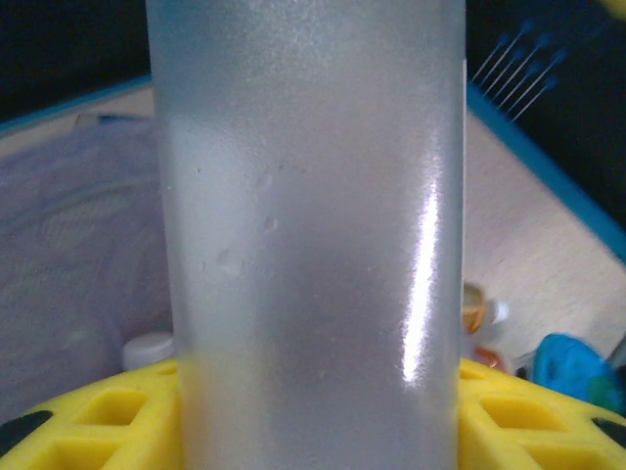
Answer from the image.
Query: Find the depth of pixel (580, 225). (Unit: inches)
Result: about 25 in
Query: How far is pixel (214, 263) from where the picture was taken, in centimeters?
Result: about 6 cm
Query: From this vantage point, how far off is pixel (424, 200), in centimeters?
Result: about 6 cm
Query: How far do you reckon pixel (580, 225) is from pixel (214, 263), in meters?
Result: about 0.73 m
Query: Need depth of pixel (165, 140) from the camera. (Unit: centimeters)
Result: about 6 cm
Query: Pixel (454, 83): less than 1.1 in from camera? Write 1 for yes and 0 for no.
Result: 0
